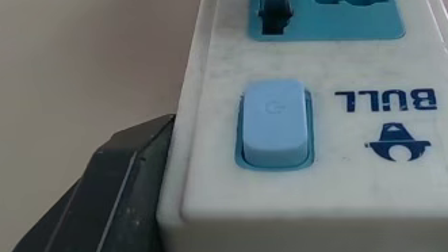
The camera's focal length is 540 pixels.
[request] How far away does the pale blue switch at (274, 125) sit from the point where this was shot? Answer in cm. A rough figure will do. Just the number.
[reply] 9
